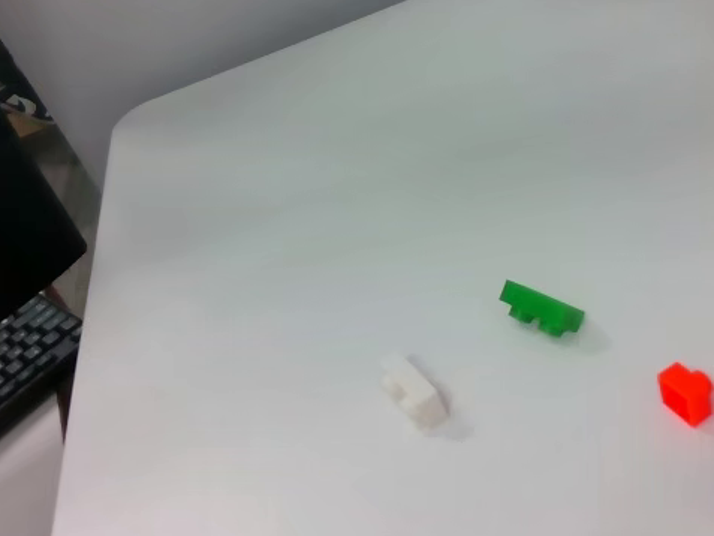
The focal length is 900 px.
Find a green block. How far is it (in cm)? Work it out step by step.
Position in the image: (556, 316)
Edge pixels: (502, 294), (579, 327)
Size in the image = sqrt((579 - 502)^2 + (327 - 294)^2) = 84 px
Physical size ≈ 3.4 cm
Depth = focal length * physical size / size in the image = 900 * 3.4 / 84 = 36.4 cm
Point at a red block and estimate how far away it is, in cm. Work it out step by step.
Position in the image: (686, 388)
Edge pixels: (666, 370), (710, 414)
Size in the image = sqrt((710 - 666)^2 + (414 - 370)^2) = 62 px
Physical size ≈ 2.1 cm
Depth = focal length * physical size / size in the image = 900 * 2.1 / 62 = 30.5 cm
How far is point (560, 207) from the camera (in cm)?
43.1
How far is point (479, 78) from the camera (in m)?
0.545
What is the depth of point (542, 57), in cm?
53.9
